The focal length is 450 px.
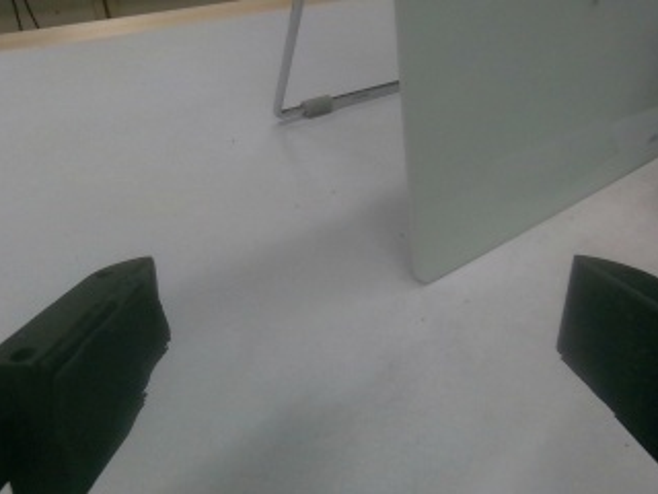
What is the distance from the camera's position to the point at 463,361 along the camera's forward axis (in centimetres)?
15.7

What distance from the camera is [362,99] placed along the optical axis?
0.977 feet

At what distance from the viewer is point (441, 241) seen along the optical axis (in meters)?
0.178

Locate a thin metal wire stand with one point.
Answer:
[334, 101]

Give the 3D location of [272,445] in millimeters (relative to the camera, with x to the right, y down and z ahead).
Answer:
(-17, 58, 129)

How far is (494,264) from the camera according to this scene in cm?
19.3

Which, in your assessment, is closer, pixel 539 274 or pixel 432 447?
pixel 432 447

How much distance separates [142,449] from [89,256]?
0.295 ft

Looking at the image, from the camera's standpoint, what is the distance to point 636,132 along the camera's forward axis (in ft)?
0.801

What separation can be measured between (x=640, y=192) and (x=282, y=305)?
0.205m

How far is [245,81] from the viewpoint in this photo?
12.20 inches

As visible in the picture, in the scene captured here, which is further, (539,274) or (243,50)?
(243,50)

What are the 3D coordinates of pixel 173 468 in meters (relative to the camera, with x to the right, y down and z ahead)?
(-0.043, 0.062, 0.122)

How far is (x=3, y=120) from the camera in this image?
0.252 m

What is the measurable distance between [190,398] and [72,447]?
77mm

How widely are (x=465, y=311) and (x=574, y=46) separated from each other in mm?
122

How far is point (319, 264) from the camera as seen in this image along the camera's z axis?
18.5 cm

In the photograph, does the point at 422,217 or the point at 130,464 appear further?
the point at 422,217
